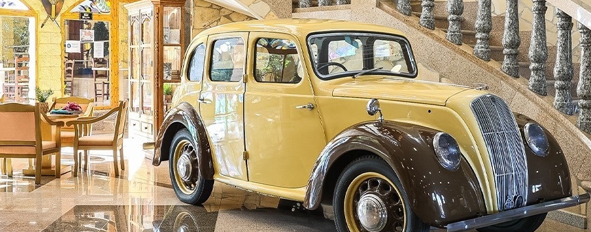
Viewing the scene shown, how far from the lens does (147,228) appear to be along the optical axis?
16.6 ft

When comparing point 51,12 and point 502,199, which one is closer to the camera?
point 502,199

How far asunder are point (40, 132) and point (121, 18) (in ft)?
21.8

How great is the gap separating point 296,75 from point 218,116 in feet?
2.65

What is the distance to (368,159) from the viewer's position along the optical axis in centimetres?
414

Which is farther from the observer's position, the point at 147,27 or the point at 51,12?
the point at 51,12

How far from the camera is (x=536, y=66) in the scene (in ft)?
18.1

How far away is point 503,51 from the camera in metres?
5.90

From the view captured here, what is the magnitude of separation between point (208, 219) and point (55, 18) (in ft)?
27.5

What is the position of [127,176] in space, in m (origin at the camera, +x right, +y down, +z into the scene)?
(-1.70, 0.61, 7.50)

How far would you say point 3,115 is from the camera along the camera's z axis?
695 centimetres

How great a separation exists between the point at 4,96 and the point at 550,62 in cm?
905

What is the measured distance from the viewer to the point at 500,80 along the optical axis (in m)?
5.65

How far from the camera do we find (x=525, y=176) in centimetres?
422

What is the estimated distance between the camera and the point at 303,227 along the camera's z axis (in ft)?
17.2

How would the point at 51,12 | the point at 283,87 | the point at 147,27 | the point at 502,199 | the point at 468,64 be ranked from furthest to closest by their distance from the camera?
the point at 51,12 > the point at 147,27 > the point at 468,64 > the point at 283,87 > the point at 502,199

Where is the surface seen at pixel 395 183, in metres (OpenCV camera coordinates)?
(0.53, 0.36, 4.03)

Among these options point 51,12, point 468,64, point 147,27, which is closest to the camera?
point 468,64

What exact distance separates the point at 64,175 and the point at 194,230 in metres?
3.06

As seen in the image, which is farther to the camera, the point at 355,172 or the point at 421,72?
the point at 421,72

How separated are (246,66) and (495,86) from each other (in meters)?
1.91

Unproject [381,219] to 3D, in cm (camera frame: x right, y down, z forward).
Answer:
(47, 57, 412)

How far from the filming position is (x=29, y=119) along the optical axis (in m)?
6.95
